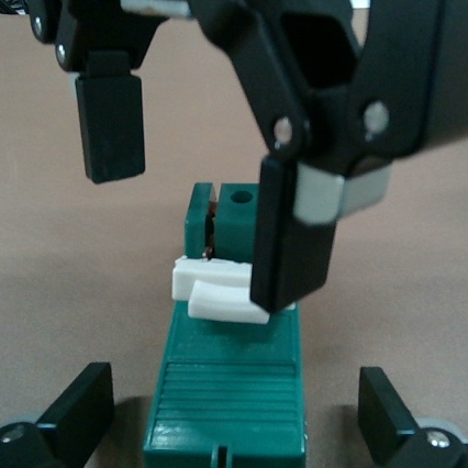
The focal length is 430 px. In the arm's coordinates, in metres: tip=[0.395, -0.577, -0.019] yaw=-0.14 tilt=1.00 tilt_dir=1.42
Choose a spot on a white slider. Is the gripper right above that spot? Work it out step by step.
White slider: at (222, 292)
Spot straight below the gripper: (237, 390)
Offset right in the picture ≈ -0.001 m
Offset up in the picture ≈ -0.005 m (measured in the arm's xy plane; from this camera angle, the point appears above the landing spot)
Picture right, in the arm's axes = (cos(yaw), sin(yaw)) = (cos(-0.14), sin(-0.14)) = (0.990, -0.140)
Picture up, in the arm's axes = (-sin(yaw), cos(yaw)) = (0.140, 0.990)
Move = offset right * picture right + offset up * picture up = -0.001 * (0.990, -0.140) + (-0.005) * (0.140, 0.990) = (-0.002, -0.005) m
Target = tip + move = (0.395, -0.577) + (-0.002, -0.005) = (0.393, -0.582) m
Length of the move = sqrt((-0.002)^2 + (-0.005)^2) = 0.005 m
Lined up (within 0.02 m)? 0.005 < 0.02, so yes
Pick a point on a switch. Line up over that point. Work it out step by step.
Switch: at (229, 385)
Spot straight below the gripper: (237, 390)
Offset right in the picture ≈ 0.000 m
Offset up in the picture ≈ -0.022 m
Picture right, in the arm's axes = (cos(yaw), sin(yaw)) = (cos(-0.14), sin(-0.14)) = (0.990, -0.140)
Picture up, in the arm's axes = (-sin(yaw), cos(yaw)) = (0.140, 0.990)
Move = offset right * picture right + offset up * picture up = 0.000 * (0.990, -0.140) + (-0.022) * (0.140, 0.990) = (-0.003, -0.022) m
Target = tip + move = (0.395, -0.577) + (-0.003, -0.022) = (0.392, -0.599) m
Length of the move = sqrt((-0.003)^2 + (-0.022)^2) = 0.022 m
Lined up before moving (within 0.02 m)? 0.022 >= 0.02, so no
